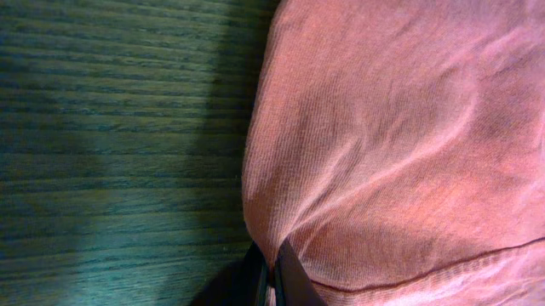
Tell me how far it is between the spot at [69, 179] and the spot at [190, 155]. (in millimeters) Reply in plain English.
Close to 34 mm.
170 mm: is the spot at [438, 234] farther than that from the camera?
nope
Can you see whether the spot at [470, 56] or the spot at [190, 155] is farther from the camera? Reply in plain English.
The spot at [470, 56] is further away.
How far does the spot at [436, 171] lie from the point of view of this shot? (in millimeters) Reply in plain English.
It's 115 mm away.
